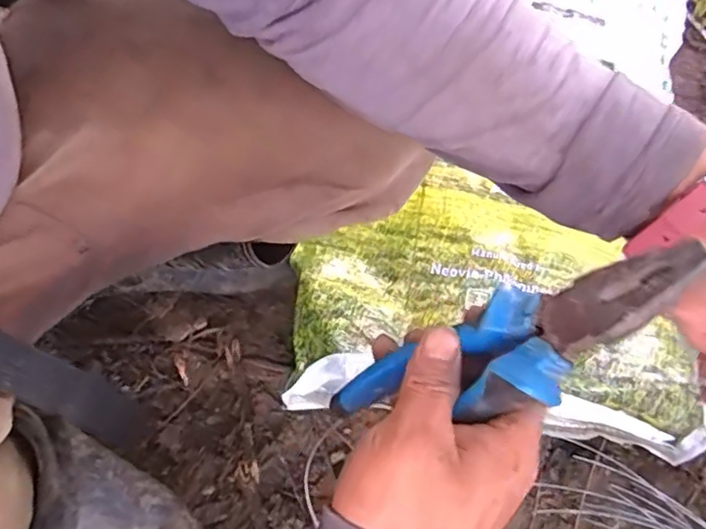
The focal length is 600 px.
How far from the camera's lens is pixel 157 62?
0.376 m

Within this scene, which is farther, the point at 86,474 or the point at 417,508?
the point at 86,474

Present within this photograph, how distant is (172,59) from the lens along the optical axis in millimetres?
374

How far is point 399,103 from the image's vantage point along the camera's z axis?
313mm

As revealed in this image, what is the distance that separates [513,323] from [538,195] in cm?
9.0

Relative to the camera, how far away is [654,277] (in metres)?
0.220

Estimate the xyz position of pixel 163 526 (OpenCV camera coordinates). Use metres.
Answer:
(-0.165, 0.229, 0.534)

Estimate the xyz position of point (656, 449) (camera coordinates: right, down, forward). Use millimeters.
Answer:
(291, 177, 566)

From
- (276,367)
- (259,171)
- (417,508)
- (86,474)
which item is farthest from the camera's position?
(276,367)

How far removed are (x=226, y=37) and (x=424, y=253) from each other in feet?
1.086

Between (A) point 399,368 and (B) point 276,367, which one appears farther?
(B) point 276,367

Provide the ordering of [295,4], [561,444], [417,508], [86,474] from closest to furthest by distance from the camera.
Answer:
[417,508] → [295,4] → [86,474] → [561,444]

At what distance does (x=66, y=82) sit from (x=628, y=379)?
508 mm

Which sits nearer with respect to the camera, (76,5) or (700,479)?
(76,5)

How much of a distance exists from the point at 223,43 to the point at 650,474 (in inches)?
21.45

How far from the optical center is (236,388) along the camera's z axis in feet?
2.133

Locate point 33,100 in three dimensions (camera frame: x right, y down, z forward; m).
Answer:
(-0.204, -0.105, 0.393)

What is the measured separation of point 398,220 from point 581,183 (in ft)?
1.192

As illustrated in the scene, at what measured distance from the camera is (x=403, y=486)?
228 mm

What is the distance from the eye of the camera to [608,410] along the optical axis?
534 mm

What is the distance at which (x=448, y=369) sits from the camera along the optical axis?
10.31 inches

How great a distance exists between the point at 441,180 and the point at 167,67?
13.71 inches

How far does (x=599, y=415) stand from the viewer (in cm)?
53.5
